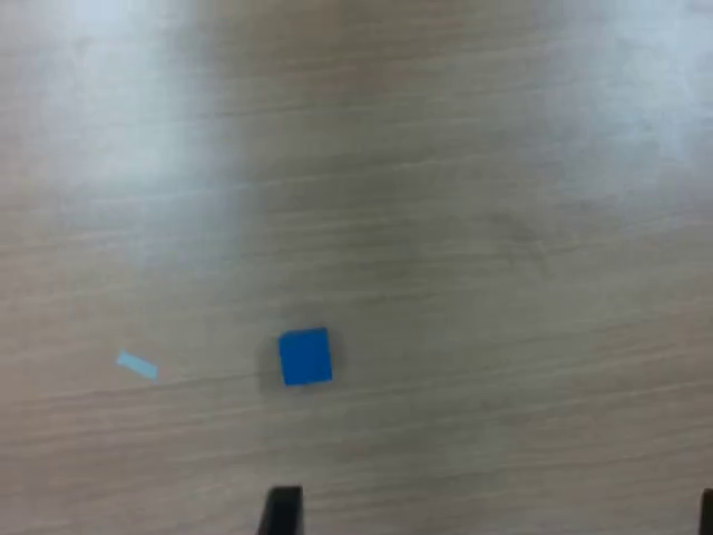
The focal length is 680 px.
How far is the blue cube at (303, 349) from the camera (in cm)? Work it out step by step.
Actual span ≈ 2.9 cm
Endpoints: (301, 330), (309, 384)
Span in pixels = √((309 − 301)² + (384 − 330)²) = 55 px
Distance = focal length × actual span / span in pixels = 680 × 2.9 / 55 = 35.9 cm
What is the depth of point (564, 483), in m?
0.39
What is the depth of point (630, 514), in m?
0.40
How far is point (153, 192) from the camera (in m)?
0.38
